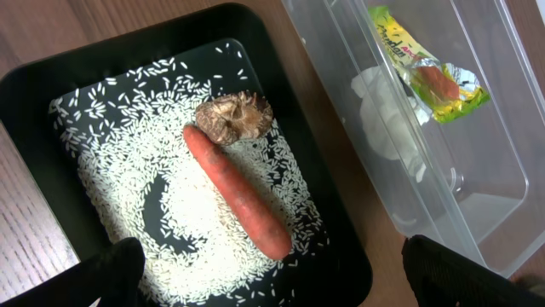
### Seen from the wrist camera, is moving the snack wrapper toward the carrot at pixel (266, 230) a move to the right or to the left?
left

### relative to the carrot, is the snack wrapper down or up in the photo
up

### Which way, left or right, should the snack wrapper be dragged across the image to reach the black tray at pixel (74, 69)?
left

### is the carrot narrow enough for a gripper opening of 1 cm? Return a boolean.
False

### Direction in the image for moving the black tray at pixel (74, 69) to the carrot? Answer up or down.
down

